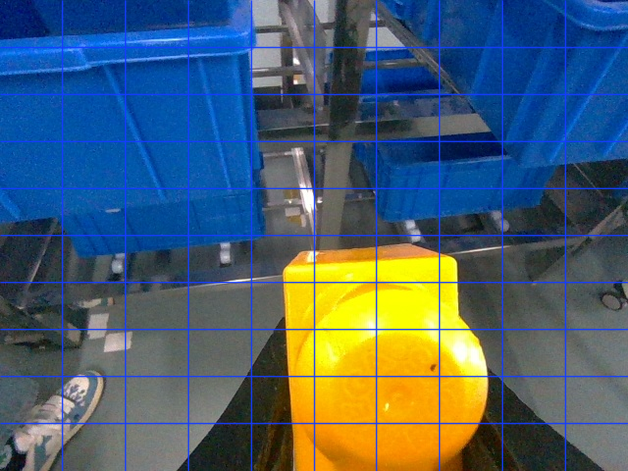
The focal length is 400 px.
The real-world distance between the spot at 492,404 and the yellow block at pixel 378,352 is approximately 3cm.
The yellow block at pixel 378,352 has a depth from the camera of 6cm.
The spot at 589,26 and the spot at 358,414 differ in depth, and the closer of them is the spot at 358,414.
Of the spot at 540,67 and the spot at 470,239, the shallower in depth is the spot at 540,67.
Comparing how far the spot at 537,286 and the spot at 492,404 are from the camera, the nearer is the spot at 492,404.
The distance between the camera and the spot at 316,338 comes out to 7cm.
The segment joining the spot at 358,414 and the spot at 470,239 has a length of 94cm.
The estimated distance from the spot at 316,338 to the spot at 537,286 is 128cm.
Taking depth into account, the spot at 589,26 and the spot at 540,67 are 6cm apart.
